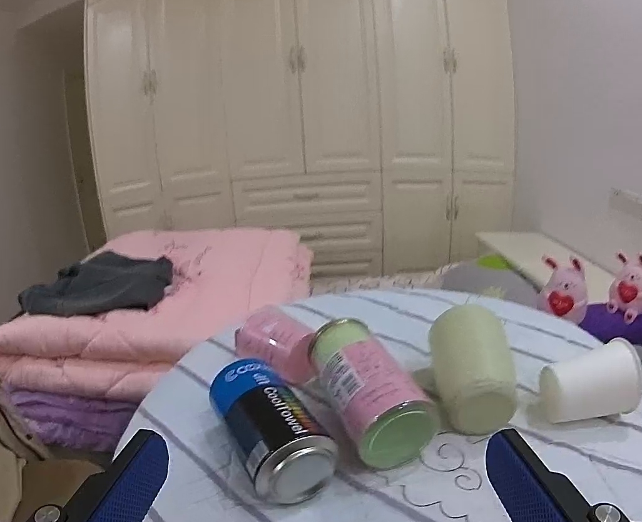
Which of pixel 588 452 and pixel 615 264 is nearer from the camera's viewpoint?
pixel 588 452

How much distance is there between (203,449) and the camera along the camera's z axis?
282 millimetres

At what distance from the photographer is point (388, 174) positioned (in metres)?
1.996

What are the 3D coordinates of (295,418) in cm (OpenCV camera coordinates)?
(-1.7, 10.3, 23.8)

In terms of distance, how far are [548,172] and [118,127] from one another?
224.4 centimetres

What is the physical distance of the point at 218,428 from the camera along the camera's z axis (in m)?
0.306

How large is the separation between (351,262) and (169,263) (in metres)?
1.169

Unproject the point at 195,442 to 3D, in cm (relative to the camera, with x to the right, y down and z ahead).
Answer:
(-10.8, 15.0, 28.9)

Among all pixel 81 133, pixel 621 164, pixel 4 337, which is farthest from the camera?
pixel 81 133

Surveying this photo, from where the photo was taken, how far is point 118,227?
6.603 feet

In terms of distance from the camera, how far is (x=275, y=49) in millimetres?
1766

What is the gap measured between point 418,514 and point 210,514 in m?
0.145

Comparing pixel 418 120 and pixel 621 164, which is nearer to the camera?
pixel 621 164

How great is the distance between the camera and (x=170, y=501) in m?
0.226

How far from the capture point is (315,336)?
35.0 centimetres

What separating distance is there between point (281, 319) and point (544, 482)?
12.80 inches

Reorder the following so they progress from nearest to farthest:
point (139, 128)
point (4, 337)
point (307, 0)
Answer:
1. point (4, 337)
2. point (307, 0)
3. point (139, 128)

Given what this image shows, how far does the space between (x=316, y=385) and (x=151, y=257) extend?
3.565ft

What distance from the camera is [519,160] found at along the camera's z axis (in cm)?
192.1

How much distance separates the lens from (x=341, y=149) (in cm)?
194.7

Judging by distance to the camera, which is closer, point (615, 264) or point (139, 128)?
point (615, 264)

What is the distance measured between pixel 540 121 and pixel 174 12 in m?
1.958

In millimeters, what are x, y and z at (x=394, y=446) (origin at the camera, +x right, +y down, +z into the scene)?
(53, 130, 248)
